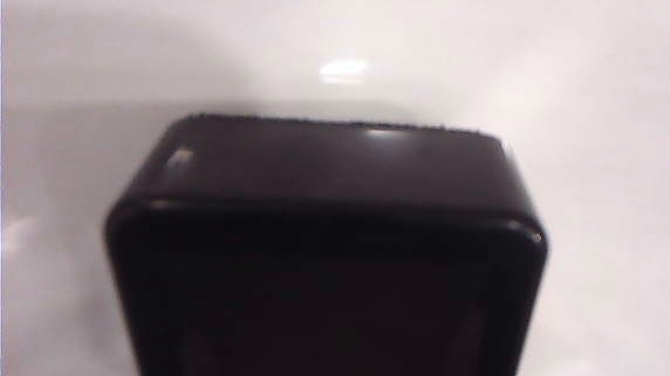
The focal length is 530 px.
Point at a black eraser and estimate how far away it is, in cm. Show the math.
Pixel: (329, 326)
Endpoints: (125, 318), (525, 335)
Size in the image = √((525 - 125)² + (335 - 318)²) = 400 px
Actual size ≈ 5.1 cm
Depth = focal length · actual size / size in the image = 530 · 5.1 / 400 = 6.8 cm
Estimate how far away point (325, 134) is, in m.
0.071
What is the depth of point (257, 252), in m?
0.063
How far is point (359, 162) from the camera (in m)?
0.067
